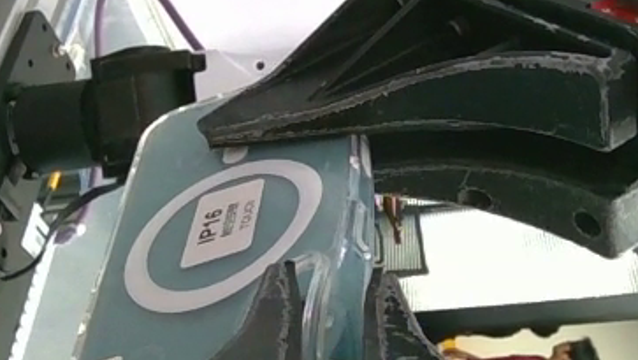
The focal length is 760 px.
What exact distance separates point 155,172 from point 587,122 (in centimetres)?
12.3

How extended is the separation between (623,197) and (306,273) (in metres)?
0.082

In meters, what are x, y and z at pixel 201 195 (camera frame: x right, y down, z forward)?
(-0.032, 0.004, 0.207)

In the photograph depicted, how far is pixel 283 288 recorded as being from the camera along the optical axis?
0.122m

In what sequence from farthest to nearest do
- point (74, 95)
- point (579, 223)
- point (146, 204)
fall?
point (74, 95) → point (146, 204) → point (579, 223)

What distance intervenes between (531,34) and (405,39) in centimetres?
4.4

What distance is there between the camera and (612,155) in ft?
0.607

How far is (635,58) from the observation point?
6.48 inches

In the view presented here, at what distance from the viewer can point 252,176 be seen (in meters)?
0.207

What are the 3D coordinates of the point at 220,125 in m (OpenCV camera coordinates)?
(-0.029, -0.016, 0.223)

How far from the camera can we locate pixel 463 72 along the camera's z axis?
18.6cm

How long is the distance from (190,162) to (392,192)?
0.060 meters

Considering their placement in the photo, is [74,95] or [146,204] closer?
[146,204]

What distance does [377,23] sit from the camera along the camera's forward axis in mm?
234

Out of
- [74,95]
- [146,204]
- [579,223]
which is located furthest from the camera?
[74,95]

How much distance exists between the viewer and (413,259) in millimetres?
4305

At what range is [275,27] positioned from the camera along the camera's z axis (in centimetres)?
85.7

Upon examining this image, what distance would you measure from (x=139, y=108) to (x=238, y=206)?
31.4cm

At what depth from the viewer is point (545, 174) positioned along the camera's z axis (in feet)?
0.627

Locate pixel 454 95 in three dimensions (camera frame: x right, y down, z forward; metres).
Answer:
(0.034, -0.021, 0.191)

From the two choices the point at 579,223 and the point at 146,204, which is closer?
the point at 579,223

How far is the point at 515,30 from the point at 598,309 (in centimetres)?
452.9
